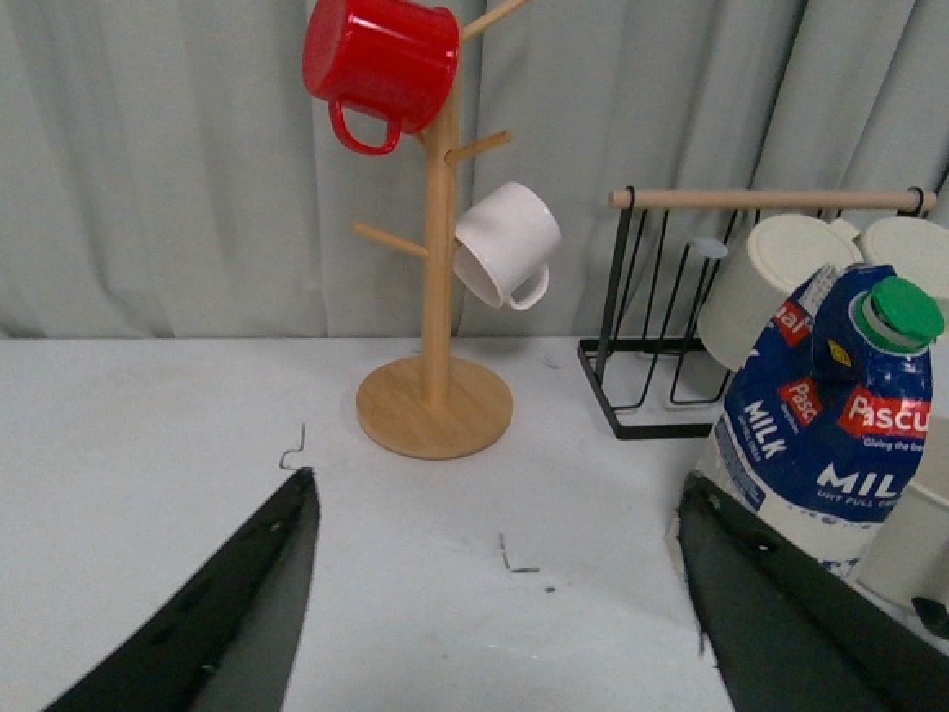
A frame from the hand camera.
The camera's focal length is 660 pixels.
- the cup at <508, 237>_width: 8.0 centimeters
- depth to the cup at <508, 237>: 45.4 centimeters
